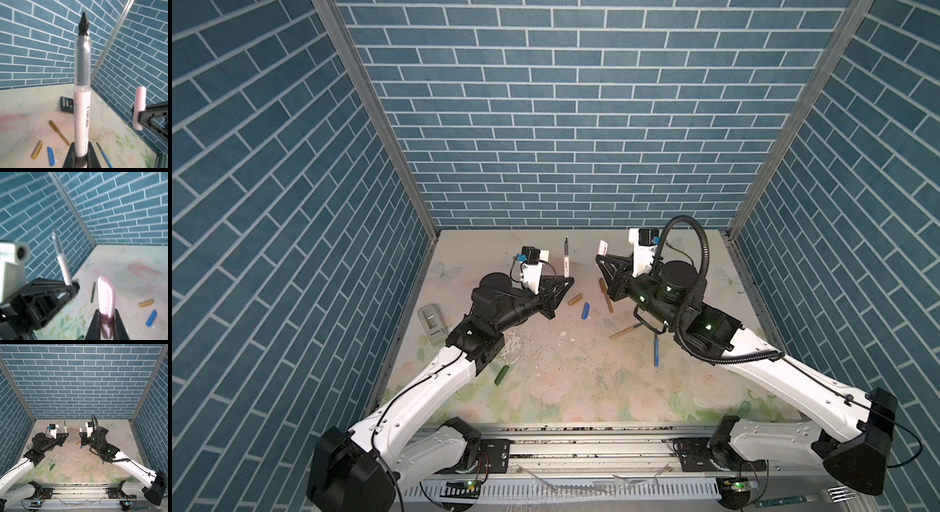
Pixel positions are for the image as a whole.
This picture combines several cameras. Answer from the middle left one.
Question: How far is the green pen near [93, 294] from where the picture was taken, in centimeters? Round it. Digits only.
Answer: 52

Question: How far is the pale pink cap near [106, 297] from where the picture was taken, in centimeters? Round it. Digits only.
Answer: 8

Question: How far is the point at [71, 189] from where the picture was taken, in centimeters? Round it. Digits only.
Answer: 66

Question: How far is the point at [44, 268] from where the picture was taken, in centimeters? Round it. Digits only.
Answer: 68

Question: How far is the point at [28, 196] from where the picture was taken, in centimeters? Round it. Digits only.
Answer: 61

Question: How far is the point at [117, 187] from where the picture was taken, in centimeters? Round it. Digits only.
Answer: 45

